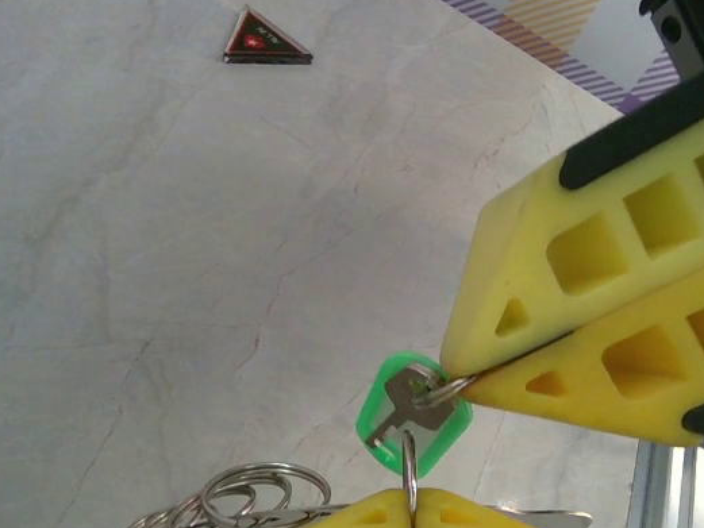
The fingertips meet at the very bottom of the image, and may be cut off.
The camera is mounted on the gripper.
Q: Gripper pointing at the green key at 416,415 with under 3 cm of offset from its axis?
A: Yes.
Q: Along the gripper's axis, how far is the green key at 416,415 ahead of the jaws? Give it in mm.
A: 10 mm.
